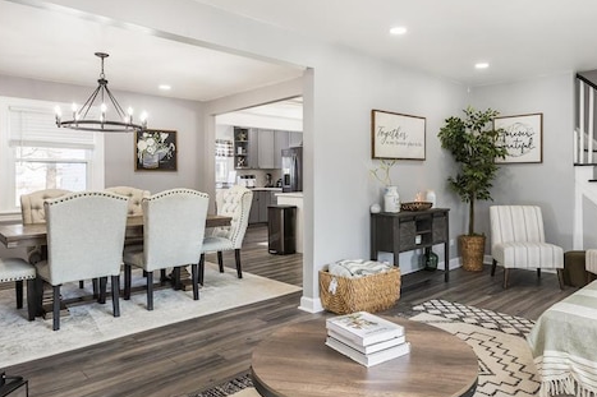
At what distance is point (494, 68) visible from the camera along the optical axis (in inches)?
185

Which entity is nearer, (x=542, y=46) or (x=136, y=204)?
(x=542, y=46)

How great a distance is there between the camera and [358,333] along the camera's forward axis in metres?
1.87

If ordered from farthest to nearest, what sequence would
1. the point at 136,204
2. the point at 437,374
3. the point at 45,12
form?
the point at 136,204 > the point at 45,12 > the point at 437,374

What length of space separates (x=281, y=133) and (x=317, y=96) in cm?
691

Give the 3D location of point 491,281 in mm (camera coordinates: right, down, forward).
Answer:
(2178, 934, 4753)

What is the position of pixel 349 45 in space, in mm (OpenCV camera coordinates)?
(490, -1457, 4010)

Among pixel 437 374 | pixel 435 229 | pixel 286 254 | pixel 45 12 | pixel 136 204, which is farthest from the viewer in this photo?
pixel 286 254

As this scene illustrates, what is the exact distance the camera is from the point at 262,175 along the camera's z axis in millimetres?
10873

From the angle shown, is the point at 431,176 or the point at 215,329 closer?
the point at 215,329

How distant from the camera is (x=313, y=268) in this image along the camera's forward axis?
3.92 meters

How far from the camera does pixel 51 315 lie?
3.92m

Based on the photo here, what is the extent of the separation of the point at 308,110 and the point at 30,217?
125 inches

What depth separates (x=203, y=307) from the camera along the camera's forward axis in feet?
13.6

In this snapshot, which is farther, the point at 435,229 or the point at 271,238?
the point at 271,238

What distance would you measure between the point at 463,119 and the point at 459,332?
10.9 feet

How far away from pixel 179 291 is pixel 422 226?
266 cm

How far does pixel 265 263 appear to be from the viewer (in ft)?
19.9

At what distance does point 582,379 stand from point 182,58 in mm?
4418

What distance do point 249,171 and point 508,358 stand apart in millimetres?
8417

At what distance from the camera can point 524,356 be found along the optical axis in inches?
109

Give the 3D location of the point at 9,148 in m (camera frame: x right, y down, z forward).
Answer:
(-3.62, -0.65, 5.82)

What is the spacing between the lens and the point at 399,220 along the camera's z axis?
14.0 feet
